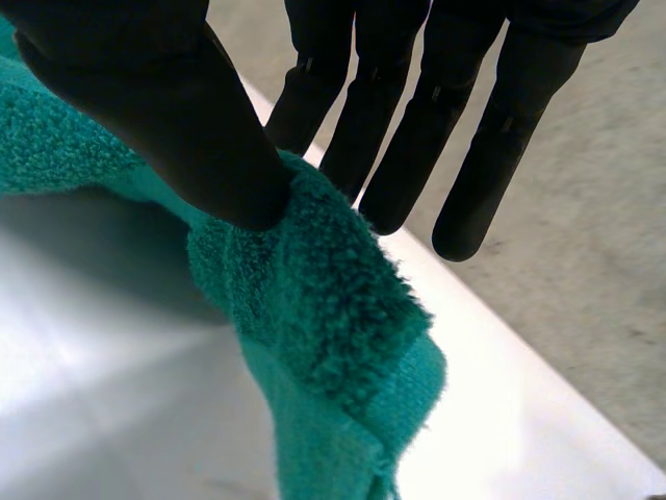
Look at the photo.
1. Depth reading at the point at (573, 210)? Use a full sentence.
Measured from the camera, the point at (573, 210) is 54.1 cm away.
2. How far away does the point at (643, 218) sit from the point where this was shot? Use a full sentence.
The range from the camera to the point at (643, 218) is 50.5 cm.
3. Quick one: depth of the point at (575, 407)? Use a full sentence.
The image puts the point at (575, 407) at a depth of 51.8 cm.
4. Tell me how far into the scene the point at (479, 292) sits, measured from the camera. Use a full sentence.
The point at (479, 292) appears at a camera distance of 60.9 cm.
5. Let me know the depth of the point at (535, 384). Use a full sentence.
The point at (535, 384) lies at roughly 50.3 cm from the camera.
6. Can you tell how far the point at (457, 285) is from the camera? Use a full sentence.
The range from the camera to the point at (457, 285) is 60.1 cm.
